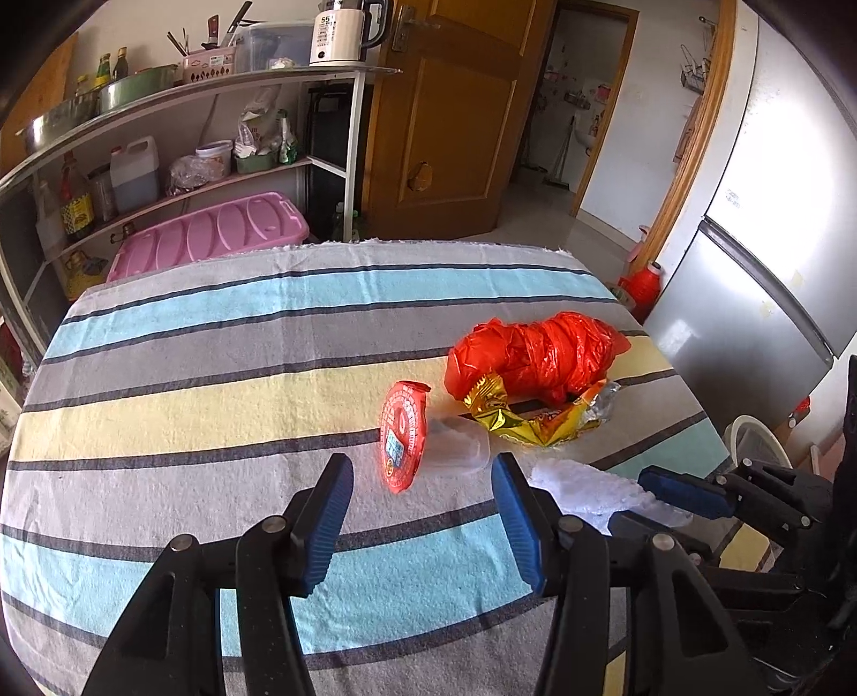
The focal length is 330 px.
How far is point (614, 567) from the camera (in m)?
0.06
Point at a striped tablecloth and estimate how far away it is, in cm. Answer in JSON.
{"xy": [215, 386], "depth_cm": 16.5}
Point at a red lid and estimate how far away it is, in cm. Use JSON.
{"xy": [407, 445], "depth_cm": 12.7}
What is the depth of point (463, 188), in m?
1.23
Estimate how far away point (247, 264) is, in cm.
24.4
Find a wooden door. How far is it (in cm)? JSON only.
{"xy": [445, 118], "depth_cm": 91.5}
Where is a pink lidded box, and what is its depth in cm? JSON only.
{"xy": [215, 236], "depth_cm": 62.3}
